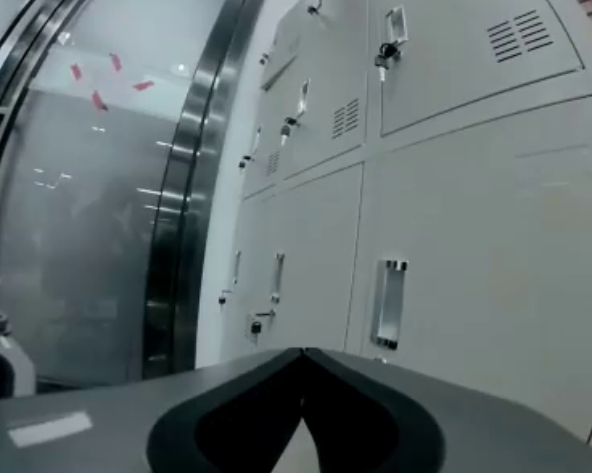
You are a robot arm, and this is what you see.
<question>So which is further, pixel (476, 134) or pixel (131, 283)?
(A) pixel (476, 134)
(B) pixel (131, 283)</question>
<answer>(B)</answer>
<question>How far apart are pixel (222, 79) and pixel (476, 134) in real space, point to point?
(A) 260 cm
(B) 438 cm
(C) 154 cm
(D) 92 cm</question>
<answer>(D)</answer>
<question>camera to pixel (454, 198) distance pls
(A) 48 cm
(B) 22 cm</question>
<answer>(B)</answer>
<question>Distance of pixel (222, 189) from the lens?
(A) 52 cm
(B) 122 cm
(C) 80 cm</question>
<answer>(C)</answer>
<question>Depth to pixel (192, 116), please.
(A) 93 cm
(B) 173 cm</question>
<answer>(A)</answer>
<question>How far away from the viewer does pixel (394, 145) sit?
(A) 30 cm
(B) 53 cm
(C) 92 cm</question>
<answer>(A)</answer>
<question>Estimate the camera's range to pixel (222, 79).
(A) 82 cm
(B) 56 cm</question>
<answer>(A)</answer>
